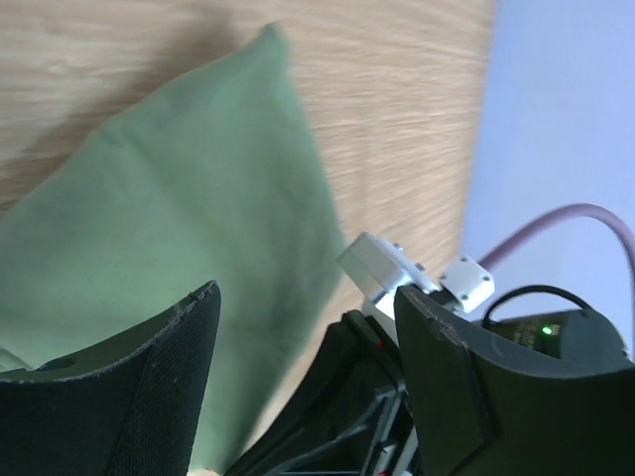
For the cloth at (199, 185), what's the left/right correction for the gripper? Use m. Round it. Left 0.06 m
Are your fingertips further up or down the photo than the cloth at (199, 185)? Down
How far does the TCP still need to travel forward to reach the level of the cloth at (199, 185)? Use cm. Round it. 8 cm
